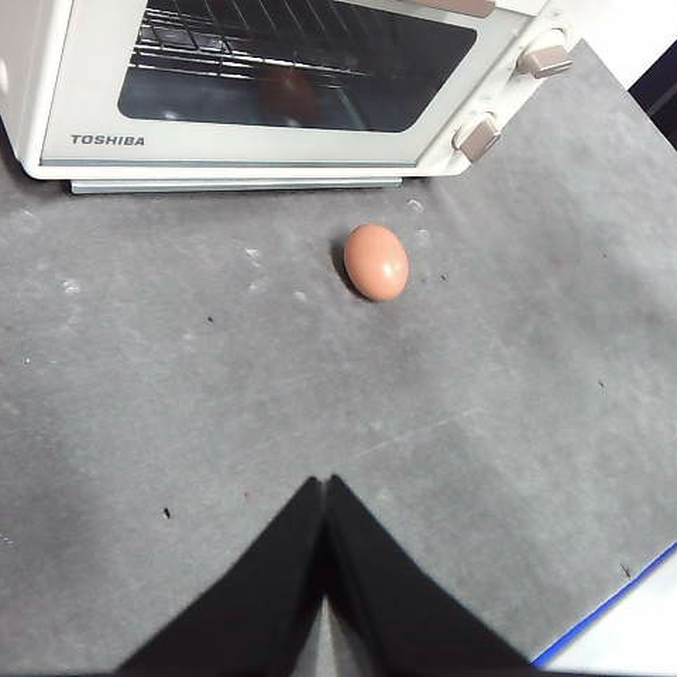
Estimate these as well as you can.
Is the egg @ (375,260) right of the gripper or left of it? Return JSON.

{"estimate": "right"}

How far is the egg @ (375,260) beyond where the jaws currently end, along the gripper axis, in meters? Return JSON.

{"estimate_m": 0.334}

